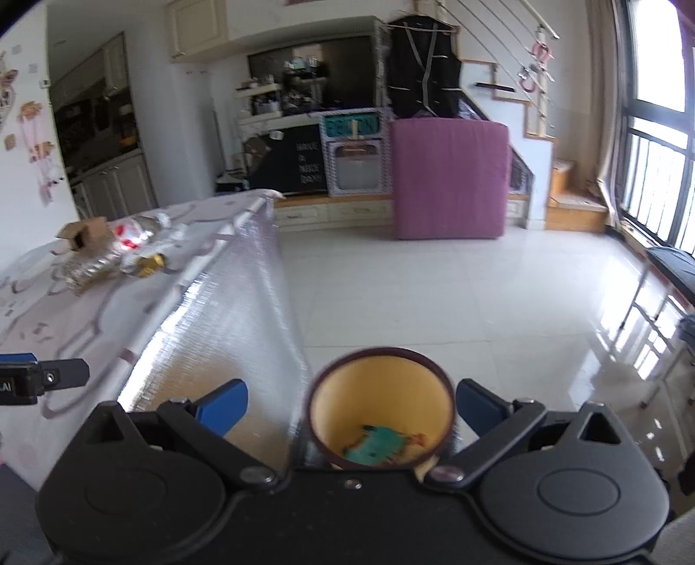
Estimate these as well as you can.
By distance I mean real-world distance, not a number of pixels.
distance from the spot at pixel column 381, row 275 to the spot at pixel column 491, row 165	0.95 m
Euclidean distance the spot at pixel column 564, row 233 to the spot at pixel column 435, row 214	1.09 m
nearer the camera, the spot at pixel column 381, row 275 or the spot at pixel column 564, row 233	the spot at pixel column 381, row 275
